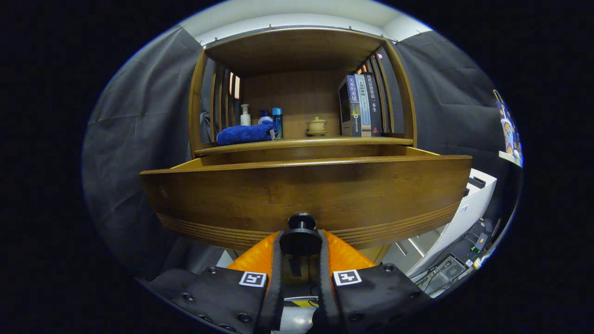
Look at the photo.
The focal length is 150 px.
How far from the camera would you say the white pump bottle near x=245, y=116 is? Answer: Around 59.8 cm.
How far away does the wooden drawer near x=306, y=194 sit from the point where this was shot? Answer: The wooden drawer near x=306, y=194 sits about 14.8 cm away.
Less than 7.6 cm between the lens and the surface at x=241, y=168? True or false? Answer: False
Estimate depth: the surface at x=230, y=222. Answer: Close to 16.2 cm.
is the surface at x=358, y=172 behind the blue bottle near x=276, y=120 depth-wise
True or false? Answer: False
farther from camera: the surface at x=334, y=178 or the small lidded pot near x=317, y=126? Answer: The small lidded pot near x=317, y=126 is the more distant one.
